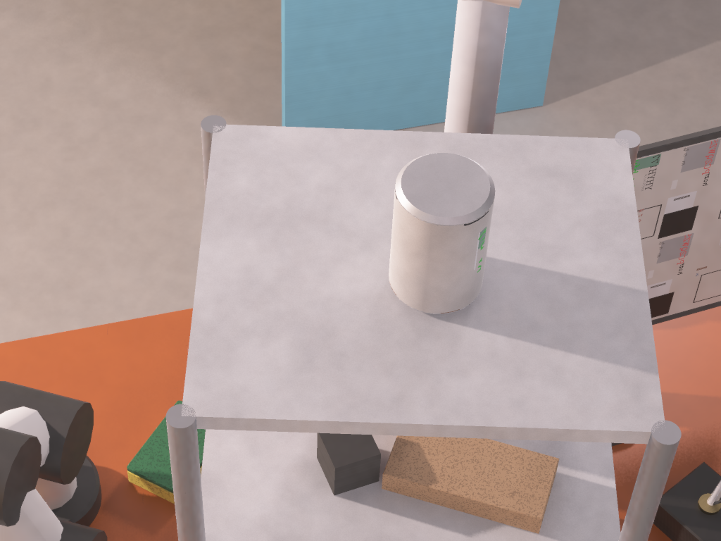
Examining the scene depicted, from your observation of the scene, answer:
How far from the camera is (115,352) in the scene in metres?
1.955

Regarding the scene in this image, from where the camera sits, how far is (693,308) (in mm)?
1881

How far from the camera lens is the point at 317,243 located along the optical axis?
1279 millimetres

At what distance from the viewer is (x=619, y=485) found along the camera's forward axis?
1.852 m

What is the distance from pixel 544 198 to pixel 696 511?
0.609 m

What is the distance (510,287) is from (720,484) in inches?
24.26

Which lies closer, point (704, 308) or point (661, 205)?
point (661, 205)

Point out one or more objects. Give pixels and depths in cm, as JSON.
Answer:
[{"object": "can", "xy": [440, 232], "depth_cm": 115.9}, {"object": "box", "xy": [474, 477], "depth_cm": 134.1}]

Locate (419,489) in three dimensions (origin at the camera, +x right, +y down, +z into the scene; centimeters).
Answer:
(5.0, 18.5, 134.1)

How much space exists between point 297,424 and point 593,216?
317mm

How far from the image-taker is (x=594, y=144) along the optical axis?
1.363m

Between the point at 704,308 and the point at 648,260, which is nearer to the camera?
the point at 648,260

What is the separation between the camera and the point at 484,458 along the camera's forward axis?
1354 mm

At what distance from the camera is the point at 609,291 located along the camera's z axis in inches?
49.45

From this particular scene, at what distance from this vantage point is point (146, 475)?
1.805 m

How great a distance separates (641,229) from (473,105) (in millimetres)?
228

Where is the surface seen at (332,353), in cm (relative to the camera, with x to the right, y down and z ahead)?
(-2.1, 6.3, 120.6)

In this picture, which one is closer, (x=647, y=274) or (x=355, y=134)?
(x=355, y=134)
